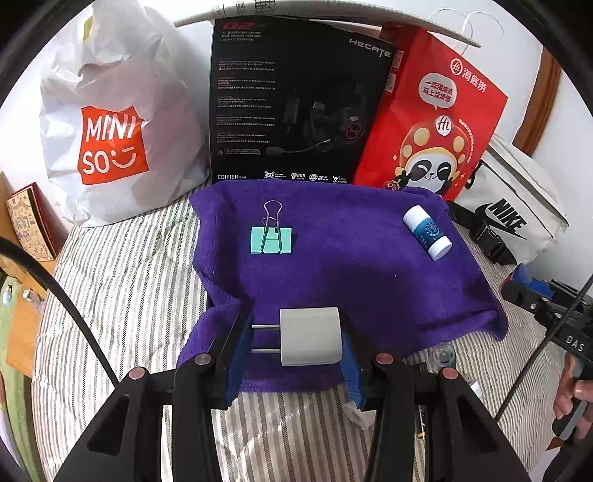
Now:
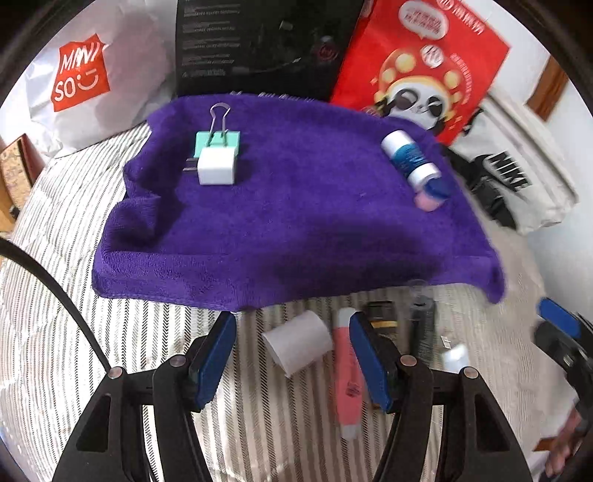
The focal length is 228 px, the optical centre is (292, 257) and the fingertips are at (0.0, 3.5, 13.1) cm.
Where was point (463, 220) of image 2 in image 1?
[471, 277]
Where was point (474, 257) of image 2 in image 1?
[481, 305]
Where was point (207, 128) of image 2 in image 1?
[262, 224]
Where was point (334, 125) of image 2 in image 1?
[365, 204]
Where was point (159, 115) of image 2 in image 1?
[205, 201]
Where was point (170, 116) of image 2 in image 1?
[218, 206]
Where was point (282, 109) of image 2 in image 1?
[320, 195]
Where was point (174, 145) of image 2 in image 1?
[230, 239]
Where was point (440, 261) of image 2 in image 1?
[455, 317]
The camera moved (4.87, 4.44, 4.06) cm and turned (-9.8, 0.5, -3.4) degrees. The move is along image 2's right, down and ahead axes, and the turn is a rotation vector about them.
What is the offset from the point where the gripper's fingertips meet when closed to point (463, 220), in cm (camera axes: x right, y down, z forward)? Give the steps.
Same point in image 1: (471, 277)
Lens distortion: too large to triangulate
Depth by eye ≈ 20.3 cm
Right of the camera ≈ 19.4 cm
Down from the camera ≈ -4.2 cm
Offset = (right, down, depth) - fingertips = (19.4, -4.2, 20.3) - (0.0, 3.5, 13.1) = (19.4, -7.7, 7.2) cm
If I closed now, would that point be between the fingertips? no
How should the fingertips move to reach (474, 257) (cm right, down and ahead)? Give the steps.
Same point in image 1: (481, 305)
Lens distortion: too large to triangulate
Depth by eye ≈ 15.6 cm
Right of the camera ≈ 16.3 cm
Down from the camera ≈ 0.0 cm
Offset = (right, down, depth) - fingertips = (16.3, 0.0, 15.6) - (0.0, 3.5, 13.1) = (16.3, -3.5, 2.5) cm
If I closed now, would that point be between the fingertips? no
